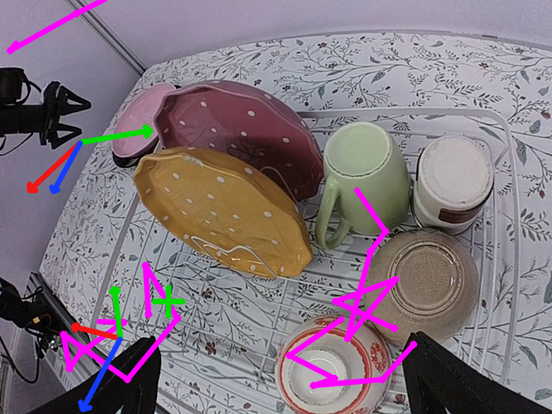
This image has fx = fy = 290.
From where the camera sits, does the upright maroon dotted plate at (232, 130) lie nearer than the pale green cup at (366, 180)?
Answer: No.
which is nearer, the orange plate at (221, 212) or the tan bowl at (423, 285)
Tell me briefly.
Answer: The tan bowl.
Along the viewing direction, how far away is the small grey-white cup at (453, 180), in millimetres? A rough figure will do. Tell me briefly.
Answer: Its depth is about 199 mm.
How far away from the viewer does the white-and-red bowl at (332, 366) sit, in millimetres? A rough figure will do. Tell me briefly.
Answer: Maybe 201 mm.
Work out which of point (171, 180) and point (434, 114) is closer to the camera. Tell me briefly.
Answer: I'd say point (171, 180).
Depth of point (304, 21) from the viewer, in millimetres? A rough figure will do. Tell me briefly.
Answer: Approximately 525 mm.
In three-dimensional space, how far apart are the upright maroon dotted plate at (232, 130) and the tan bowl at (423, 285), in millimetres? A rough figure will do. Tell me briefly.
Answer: roughly 228 mm
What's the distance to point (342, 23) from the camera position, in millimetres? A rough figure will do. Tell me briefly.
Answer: Looks like 500 mm.
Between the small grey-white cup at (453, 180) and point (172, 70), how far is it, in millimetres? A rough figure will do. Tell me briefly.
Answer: approx 758 mm
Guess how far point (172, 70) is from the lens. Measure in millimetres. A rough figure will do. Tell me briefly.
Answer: The camera is 717 mm from point (172, 70).
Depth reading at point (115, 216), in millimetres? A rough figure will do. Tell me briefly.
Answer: The camera is 534 mm from point (115, 216).
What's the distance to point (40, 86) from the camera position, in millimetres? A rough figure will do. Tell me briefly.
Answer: Somewhere near 573 mm.
